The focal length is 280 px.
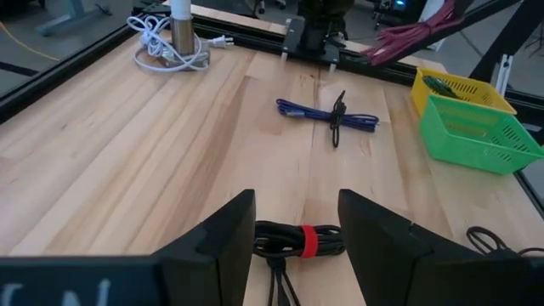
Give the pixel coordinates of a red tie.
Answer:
(299,242)

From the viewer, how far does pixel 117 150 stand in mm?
339

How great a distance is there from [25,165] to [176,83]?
23.4 cm

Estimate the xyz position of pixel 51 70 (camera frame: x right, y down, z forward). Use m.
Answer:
(-0.331, -0.125, 0.404)

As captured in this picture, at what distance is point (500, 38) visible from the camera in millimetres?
524

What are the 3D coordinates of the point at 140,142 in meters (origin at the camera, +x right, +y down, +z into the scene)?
(-0.173, -0.017, 0.355)

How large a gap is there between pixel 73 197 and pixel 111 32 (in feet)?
1.221

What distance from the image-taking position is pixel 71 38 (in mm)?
2177

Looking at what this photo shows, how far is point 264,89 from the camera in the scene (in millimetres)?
495

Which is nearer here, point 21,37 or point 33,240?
point 33,240

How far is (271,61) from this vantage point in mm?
578

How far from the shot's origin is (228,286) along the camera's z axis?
66 mm

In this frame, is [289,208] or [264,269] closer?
[264,269]

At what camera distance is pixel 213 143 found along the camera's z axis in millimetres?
377

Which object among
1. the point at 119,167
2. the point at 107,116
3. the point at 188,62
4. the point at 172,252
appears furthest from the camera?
the point at 188,62

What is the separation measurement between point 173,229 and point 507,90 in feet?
2.478

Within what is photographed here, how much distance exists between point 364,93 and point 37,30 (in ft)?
8.966

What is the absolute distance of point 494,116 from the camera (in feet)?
1.539
